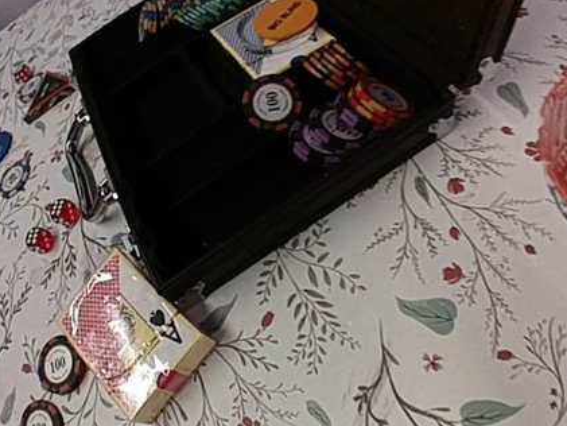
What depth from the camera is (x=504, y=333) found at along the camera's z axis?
21.1 centimetres

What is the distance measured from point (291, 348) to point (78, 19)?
483 millimetres

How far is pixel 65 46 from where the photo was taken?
0.476m

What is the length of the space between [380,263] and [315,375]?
7.1cm

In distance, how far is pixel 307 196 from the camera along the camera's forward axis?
0.807 ft

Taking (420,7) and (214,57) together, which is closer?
(420,7)

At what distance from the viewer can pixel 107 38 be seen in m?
0.407

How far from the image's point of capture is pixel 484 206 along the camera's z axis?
9.74 inches

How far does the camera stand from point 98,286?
27.0 centimetres

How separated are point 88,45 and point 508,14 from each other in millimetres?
368

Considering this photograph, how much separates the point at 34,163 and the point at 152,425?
27.1cm

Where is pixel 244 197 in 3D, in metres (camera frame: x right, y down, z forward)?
(-0.024, -0.010, 0.283)

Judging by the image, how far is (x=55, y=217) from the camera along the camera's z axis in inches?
12.66

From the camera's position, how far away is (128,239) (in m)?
0.305

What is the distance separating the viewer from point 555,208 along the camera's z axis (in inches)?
9.20

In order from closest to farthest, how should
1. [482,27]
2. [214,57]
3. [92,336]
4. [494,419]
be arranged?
[494,419] → [482,27] → [92,336] → [214,57]

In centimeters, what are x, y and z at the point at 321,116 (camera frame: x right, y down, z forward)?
(2.2, -5.8, 27.0)

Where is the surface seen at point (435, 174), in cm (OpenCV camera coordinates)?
(9.2, -2.4, 26.6)

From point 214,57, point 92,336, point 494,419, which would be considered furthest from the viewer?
point 214,57

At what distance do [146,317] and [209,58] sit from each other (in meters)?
0.213

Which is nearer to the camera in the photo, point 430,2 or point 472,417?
point 472,417

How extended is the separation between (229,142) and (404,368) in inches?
7.08

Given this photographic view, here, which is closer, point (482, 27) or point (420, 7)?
point (482, 27)
